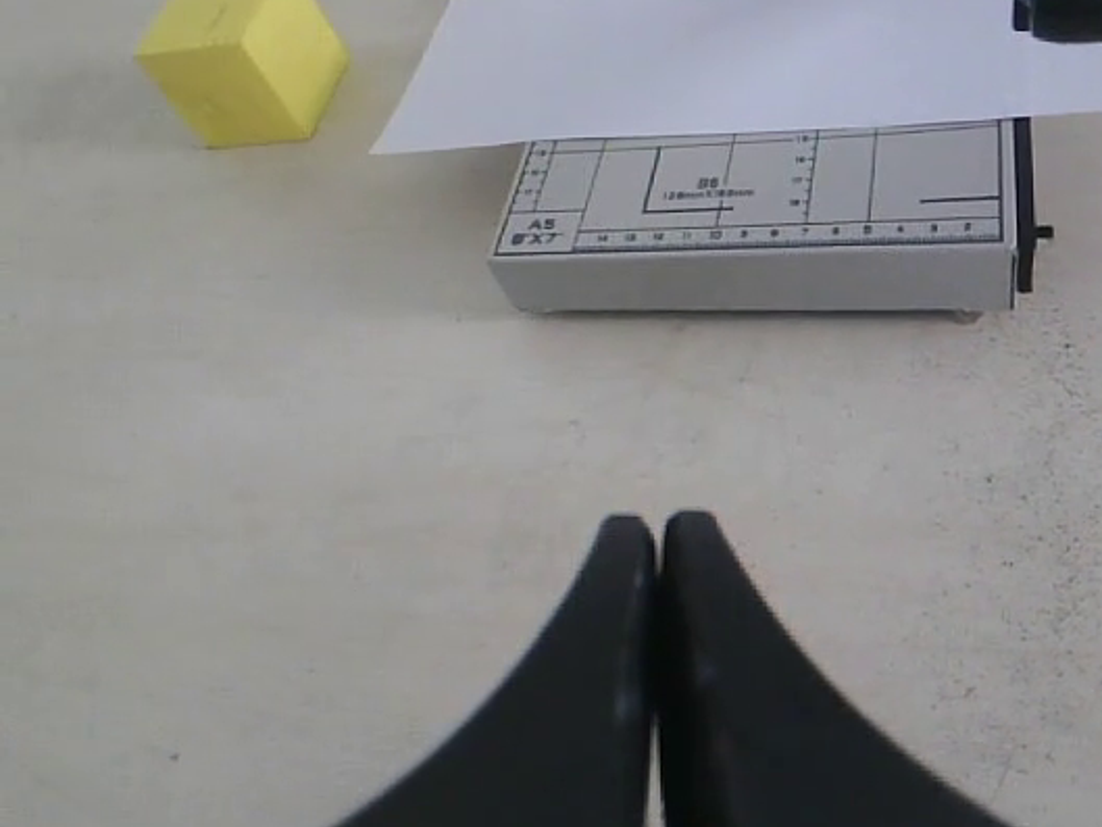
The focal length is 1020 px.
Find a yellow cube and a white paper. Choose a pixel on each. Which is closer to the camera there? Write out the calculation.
Yellow cube: at (242, 53), depth ~ 45.8 cm
White paper: at (890, 34), depth ~ 38.1 cm
Comparison: 38.1 < 45.8
Closer to the camera: white paper
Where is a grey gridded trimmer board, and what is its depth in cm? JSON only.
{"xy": [817, 219], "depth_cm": 33.6}
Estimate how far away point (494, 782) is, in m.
0.067
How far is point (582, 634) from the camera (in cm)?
8.9
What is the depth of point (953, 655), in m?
0.280
